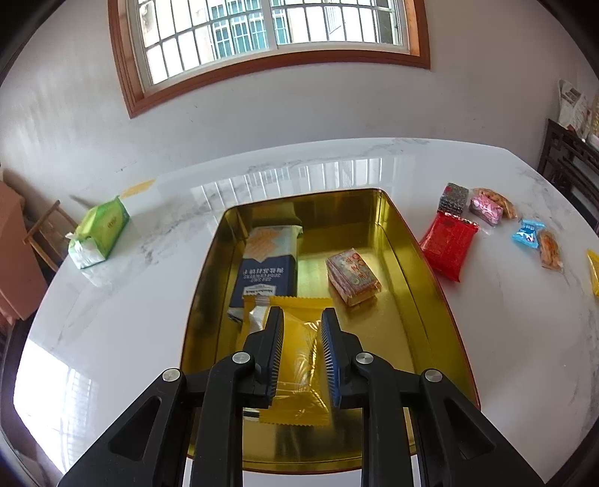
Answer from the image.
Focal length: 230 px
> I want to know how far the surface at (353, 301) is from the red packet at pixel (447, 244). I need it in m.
Roughly 0.128 m.
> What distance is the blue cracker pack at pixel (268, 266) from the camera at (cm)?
Depth: 21.3 cm.
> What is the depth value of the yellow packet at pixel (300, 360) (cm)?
The camera is 13.8 cm from the yellow packet at pixel (300, 360).
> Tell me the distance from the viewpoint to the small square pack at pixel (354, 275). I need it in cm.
I'd say 18.9 cm.
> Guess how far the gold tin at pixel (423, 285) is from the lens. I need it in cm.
Its depth is about 16.0 cm.
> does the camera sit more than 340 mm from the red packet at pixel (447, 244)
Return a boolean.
false
